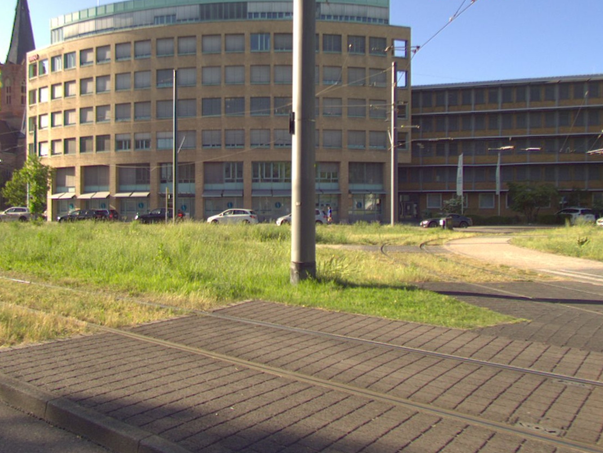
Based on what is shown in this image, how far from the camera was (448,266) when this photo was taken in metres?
13.8

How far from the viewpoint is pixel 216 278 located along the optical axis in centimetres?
939

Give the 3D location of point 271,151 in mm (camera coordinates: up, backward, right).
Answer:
(8218, -60181, -3474)

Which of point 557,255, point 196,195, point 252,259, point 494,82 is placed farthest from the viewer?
point 494,82

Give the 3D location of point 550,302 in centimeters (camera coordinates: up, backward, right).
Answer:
(-107, -849, 361)

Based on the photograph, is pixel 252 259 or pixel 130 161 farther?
pixel 130 161

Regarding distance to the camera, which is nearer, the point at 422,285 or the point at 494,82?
the point at 422,285

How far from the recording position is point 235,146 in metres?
60.2

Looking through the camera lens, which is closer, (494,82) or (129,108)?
(129,108)

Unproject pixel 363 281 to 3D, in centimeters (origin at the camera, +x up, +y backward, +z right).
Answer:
(-97, -1003, 109)

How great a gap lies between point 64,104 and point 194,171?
18364mm

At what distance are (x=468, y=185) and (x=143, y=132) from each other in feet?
130

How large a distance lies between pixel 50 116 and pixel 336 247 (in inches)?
2306

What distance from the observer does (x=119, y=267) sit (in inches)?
445

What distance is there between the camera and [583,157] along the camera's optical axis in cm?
6631

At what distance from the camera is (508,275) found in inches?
475

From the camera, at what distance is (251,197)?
195 ft

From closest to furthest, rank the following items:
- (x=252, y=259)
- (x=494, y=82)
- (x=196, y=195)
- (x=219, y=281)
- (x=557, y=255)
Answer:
(x=219, y=281)
(x=252, y=259)
(x=557, y=255)
(x=196, y=195)
(x=494, y=82)

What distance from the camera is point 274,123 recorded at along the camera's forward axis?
60137 mm

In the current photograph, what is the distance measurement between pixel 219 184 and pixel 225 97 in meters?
9.50

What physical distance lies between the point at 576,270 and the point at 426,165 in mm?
58386

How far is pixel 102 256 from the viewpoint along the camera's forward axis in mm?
12277

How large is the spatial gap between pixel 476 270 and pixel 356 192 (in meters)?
49.8
